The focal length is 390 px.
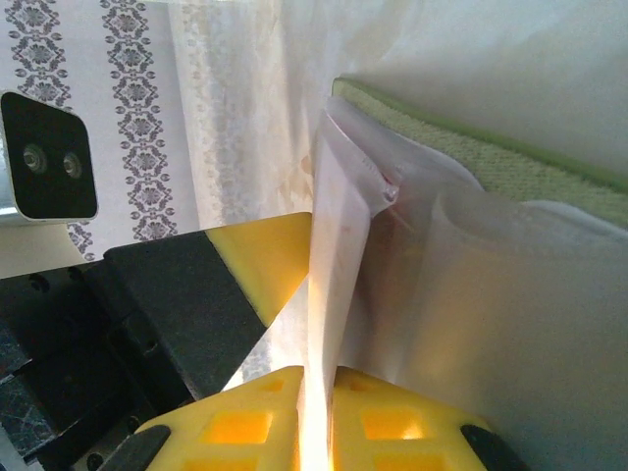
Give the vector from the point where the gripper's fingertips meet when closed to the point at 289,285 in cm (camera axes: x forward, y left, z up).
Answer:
(3.1, 0.8, 2.1)

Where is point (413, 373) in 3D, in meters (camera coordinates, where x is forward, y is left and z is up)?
(0.101, -0.026, -0.035)

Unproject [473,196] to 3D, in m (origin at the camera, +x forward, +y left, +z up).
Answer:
(0.077, -0.032, 0.009)

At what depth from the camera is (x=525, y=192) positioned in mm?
67

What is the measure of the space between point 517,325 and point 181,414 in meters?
0.063

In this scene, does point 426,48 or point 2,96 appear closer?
point 426,48

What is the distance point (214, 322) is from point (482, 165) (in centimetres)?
8.5

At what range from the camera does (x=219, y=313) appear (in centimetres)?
11.6

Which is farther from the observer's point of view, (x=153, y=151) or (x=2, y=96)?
(x=153, y=151)

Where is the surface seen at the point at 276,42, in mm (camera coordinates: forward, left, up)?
(173, 17, 89)

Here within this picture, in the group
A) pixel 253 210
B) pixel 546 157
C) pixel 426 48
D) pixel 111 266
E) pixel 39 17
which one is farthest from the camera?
pixel 39 17

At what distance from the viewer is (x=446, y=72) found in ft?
0.263

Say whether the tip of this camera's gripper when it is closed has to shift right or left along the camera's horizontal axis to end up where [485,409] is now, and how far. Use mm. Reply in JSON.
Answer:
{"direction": "right", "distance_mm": 35}

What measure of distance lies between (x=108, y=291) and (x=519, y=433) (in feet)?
0.385

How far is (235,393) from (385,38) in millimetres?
91

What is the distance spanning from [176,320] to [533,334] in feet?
0.309

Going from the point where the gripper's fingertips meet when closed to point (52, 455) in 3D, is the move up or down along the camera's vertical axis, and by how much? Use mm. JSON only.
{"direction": "down", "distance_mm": 20}

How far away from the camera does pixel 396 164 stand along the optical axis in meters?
0.093

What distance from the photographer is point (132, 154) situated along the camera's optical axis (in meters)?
0.652

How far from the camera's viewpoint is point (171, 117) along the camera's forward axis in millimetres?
675

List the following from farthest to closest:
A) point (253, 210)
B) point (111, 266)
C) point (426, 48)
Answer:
point (253, 210) > point (111, 266) > point (426, 48)

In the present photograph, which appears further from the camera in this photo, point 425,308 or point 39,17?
point 39,17

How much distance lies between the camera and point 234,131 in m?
0.282

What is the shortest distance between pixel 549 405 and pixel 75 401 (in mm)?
113

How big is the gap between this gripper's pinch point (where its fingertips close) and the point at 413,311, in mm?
30

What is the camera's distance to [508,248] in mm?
71

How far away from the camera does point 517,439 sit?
0.240 ft
